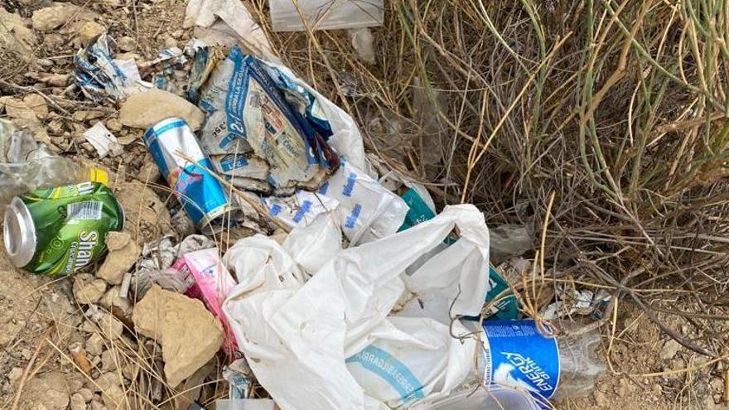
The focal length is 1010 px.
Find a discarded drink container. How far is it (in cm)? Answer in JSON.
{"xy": [539, 359], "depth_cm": 99.5}
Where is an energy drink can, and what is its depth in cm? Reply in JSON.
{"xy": [189, 173], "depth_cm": 104.2}
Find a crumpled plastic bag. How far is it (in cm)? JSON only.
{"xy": [259, 131], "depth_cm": 108.1}
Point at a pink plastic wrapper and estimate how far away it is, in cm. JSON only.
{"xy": [210, 287], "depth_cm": 98.2}
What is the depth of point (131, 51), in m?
1.154
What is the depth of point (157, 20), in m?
1.190
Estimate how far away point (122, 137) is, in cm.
107.4
